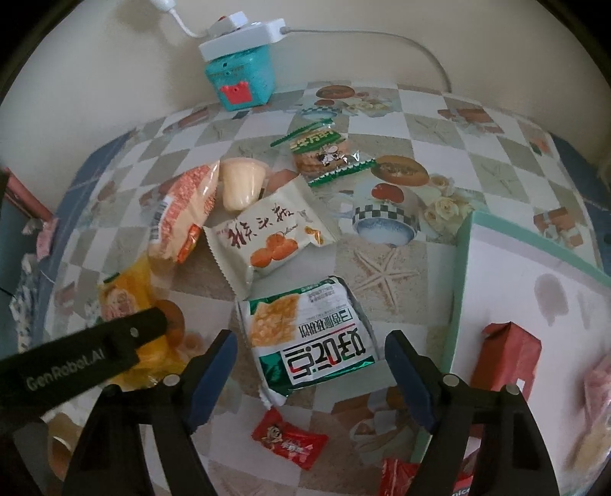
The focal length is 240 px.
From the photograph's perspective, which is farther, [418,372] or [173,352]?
[173,352]

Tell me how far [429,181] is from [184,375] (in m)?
0.22

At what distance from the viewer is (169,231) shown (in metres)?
0.14

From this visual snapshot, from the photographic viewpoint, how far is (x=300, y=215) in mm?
161

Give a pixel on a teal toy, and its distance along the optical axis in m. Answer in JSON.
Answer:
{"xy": [238, 76], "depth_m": 0.214}

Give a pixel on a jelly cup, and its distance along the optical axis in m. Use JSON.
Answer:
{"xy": [241, 187], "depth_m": 0.168}

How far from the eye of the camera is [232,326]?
15.4 centimetres

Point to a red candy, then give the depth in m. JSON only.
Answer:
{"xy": [290, 442], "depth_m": 0.108}

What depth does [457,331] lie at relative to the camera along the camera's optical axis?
4.10 inches

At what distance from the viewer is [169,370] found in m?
0.14

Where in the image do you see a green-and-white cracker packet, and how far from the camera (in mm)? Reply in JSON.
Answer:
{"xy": [309, 331], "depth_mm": 120}

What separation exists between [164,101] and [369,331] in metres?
0.51

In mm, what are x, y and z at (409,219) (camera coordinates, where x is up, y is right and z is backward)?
(38, 76, -166)

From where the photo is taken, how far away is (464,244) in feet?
0.42

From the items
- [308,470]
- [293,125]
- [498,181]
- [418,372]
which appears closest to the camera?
[418,372]

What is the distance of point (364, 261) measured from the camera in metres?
0.16

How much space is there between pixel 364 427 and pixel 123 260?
271 millimetres

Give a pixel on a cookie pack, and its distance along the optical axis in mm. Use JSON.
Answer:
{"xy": [320, 153], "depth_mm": 176}

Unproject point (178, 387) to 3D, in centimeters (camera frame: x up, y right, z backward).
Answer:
(-4.0, -4.4, -6.3)

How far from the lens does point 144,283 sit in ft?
0.49

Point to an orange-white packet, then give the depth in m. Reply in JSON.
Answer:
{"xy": [183, 213], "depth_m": 0.154}

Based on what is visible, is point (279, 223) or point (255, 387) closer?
point (255, 387)

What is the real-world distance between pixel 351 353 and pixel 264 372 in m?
0.05
